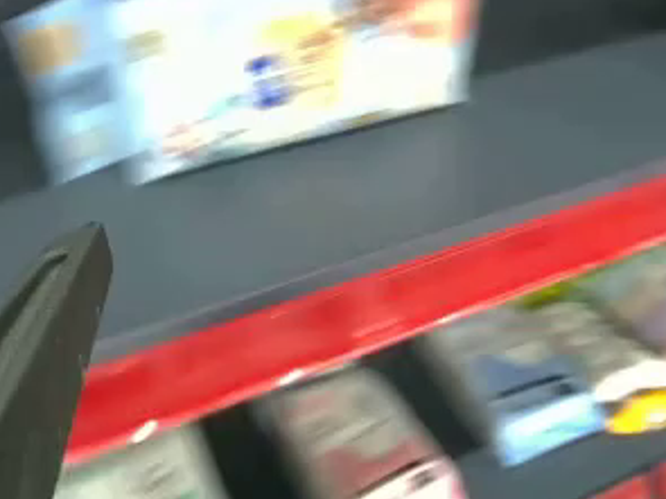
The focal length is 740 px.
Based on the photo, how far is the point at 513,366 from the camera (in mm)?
779

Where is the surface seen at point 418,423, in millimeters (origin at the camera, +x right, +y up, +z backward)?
(89, -185, -772)

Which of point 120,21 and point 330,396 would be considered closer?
point 120,21

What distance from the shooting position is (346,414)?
29.29 inches

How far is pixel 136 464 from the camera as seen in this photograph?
63.0cm

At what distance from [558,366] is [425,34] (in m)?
0.465

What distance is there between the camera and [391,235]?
0.375 meters

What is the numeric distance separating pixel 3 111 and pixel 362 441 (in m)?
0.433

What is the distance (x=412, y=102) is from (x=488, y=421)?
403 millimetres

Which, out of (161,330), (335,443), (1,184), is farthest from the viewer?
(335,443)

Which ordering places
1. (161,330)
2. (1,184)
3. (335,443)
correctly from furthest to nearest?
(335,443) → (1,184) → (161,330)

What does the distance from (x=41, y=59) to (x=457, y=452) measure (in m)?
0.546

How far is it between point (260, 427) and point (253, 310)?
44.8 cm

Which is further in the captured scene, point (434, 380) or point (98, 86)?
point (434, 380)

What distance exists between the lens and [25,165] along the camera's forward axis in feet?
1.501

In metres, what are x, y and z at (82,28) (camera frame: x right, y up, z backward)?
(-0.131, 0.114, -0.390)

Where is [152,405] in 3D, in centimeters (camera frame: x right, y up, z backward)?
(-8.5, -7.3, -34.1)

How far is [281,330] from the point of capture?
354 mm

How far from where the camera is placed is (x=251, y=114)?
423 millimetres

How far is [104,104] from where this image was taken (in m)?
0.418

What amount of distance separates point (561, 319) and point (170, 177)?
1.838ft

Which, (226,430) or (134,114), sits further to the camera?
(226,430)

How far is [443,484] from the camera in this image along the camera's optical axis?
682 mm
